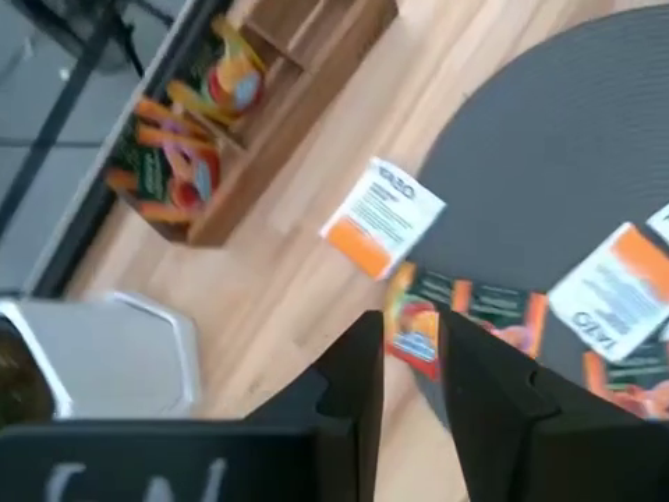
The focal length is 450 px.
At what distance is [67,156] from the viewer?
1483mm

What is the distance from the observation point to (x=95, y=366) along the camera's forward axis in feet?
0.964

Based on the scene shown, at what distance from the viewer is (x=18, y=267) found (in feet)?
5.055

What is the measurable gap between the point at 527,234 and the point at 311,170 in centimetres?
17.5

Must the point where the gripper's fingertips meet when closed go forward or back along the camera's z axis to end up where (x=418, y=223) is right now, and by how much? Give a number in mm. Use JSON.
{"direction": "forward", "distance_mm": 230}

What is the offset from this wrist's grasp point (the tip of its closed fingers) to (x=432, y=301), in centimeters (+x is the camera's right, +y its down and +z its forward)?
(5.4, 1.8, 22.2)

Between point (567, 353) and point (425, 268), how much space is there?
11.7 centimetres

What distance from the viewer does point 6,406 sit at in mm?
275

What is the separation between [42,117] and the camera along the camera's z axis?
1514 mm

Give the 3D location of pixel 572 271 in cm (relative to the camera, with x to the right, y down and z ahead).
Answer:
(16.8, 1.4, 30.5)

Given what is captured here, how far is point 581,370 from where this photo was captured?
30.1 cm

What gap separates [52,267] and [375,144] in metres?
0.310

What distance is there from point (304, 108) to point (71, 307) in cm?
21.5

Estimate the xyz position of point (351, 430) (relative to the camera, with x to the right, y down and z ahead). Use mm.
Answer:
(2, 22, 56)

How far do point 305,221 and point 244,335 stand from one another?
10.9 cm

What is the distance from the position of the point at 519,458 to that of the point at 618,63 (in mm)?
335

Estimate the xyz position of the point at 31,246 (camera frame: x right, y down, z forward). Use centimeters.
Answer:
(-97.0, -1.5, 152.5)

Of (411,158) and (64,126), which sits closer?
(411,158)

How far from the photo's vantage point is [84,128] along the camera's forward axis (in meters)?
1.465

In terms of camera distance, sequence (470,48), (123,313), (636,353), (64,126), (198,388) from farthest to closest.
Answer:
1. (64,126)
2. (198,388)
3. (123,313)
4. (470,48)
5. (636,353)

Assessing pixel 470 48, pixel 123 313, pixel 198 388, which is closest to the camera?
pixel 470 48

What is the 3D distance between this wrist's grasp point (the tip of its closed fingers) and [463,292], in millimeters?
229

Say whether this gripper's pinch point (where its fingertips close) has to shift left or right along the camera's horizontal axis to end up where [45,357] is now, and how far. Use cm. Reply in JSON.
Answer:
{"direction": "left", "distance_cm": 18.3}

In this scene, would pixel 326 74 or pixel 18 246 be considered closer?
pixel 326 74

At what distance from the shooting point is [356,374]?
0.072 m

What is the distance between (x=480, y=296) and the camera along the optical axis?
321 mm

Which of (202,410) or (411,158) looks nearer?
(411,158)
